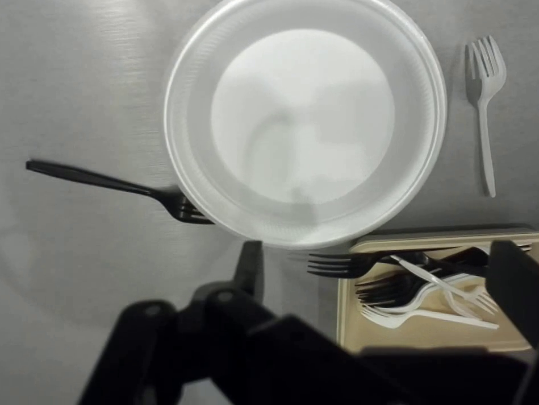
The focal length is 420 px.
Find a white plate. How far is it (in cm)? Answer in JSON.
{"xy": [303, 111], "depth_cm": 34.4}
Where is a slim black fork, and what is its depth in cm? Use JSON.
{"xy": [118, 183], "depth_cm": 37.1}
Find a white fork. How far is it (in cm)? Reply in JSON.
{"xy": [484, 117], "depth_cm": 36.0}
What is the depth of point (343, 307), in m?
0.416
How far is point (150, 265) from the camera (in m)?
0.423
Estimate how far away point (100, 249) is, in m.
0.409
